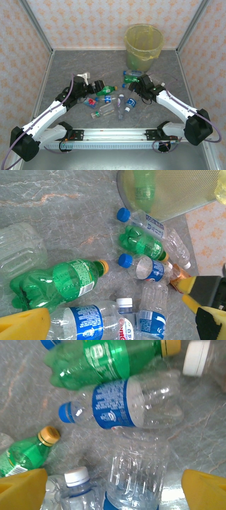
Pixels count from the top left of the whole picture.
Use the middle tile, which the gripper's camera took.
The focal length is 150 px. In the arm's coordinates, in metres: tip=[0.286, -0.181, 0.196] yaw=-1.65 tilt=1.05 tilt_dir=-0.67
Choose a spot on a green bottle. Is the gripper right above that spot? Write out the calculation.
Green bottle: at (57, 284)
Going straight down, the gripper lands at: (36, 315)
Gap right in the image ≈ 0.001 m
Gap up in the image ≈ 0.037 m
Image right, in the arm's axes = (cos(yaw), sin(yaw)) = (cos(-1.65), sin(-1.65)) = (-0.079, -0.997)
Image up, in the arm's axes = (-sin(yaw), cos(yaw)) = (0.997, -0.079)
Move = gap right · image right + gap up · image up = 0.001 · (-0.079, -0.997) + 0.037 · (0.997, -0.079) = (0.037, -0.004) m
Target = tip + move = (0.286, -0.181) + (0.037, -0.004) = (0.323, -0.185) m
Length of the move = √(0.037² + (-0.004)²) = 0.037 m
Lined up (within 0.02 m)? 0.037 ≥ 0.02, so no
